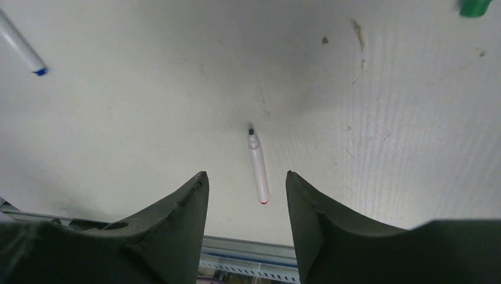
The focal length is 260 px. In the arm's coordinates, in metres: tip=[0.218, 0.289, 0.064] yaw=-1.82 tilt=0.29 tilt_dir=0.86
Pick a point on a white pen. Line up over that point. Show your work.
White pen: at (253, 140)
Going straight down, the gripper lands at: (266, 124)
Gap right in the image ≈ -0.010 m
Gap up in the image ≈ -0.015 m
Image right, in the arm's axes = (cos(yaw), sin(yaw)) = (cos(-1.82), sin(-1.82)) = (-0.247, -0.969)
Image up, in the arm's axes = (-sin(yaw), cos(yaw)) = (0.969, -0.247)
Move = gap right × image right + gap up × image up = -0.010 × (-0.247, -0.969) + (-0.015) × (0.969, -0.247) = (-0.012, 0.013) m
Target = tip + move = (0.218, 0.289) + (-0.012, 0.013) = (0.206, 0.302) m
Distance to move = √((-0.012)² + 0.013²) = 0.018 m
Lined up before moving (within 0.02 m)? 0.018 < 0.02, so yes
